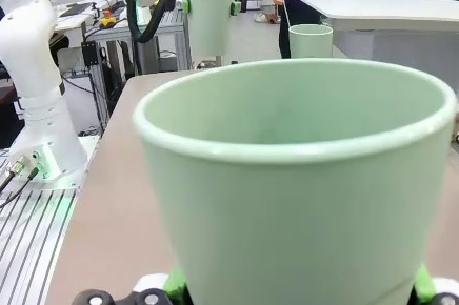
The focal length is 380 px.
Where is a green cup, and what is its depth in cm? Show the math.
Position in the image: (310, 40)
Edge pixels: (290, 41), (332, 41)
Apparent size = 332 − 290 = 42 px
Actual size ≈ 8.4 cm
Distance from the camera = focal length × actual size ÷ apparent size = 380 × 8.4 ÷ 42 = 76.0 cm
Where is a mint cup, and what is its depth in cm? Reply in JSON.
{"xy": [298, 169], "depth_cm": 6.0}
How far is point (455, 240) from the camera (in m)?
0.440
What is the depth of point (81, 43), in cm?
222.7
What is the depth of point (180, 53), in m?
2.393
